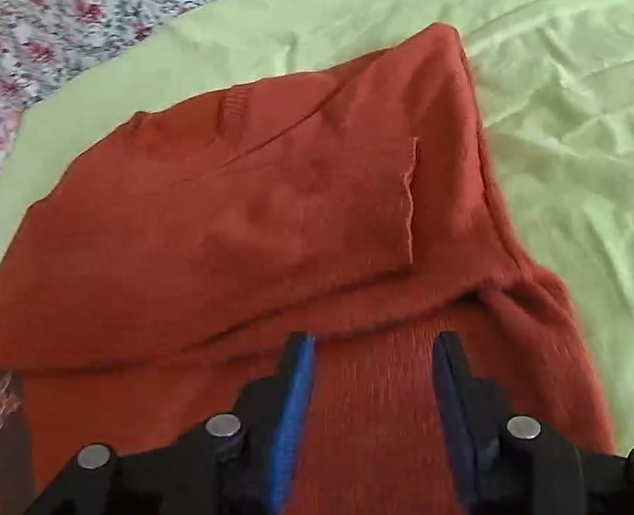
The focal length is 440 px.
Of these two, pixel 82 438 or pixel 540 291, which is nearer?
pixel 540 291

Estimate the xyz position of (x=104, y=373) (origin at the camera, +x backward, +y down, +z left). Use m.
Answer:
(-0.250, 0.074, 0.136)

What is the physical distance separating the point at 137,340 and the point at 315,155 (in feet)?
0.528

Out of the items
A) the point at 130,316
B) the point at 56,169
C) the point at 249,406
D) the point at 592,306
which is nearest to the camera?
the point at 249,406

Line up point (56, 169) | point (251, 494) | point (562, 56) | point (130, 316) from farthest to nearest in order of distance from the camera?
point (56, 169)
point (130, 316)
point (562, 56)
point (251, 494)

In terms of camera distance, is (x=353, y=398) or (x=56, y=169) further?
(x=56, y=169)

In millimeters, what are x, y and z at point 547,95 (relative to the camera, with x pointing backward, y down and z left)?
(-205, -89, -125)

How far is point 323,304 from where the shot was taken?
0.191 meters

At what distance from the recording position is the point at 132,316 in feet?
0.880

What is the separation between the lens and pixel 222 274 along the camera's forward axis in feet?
0.823

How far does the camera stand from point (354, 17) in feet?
1.128

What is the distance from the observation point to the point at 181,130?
0.357 m

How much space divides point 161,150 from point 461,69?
267 mm

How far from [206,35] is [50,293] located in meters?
0.326

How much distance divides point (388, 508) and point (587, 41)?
274 millimetres

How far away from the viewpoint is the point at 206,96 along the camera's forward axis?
13.67 inches

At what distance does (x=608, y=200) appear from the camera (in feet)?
0.497

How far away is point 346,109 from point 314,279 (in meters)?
0.127

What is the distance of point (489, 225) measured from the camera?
0.532 feet

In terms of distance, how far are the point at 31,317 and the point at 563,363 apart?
349 millimetres

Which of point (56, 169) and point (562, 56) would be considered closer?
point (562, 56)

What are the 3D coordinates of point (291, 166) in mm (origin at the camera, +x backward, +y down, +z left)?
(-274, -58, 16)

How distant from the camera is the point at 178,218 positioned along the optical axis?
11.86 inches
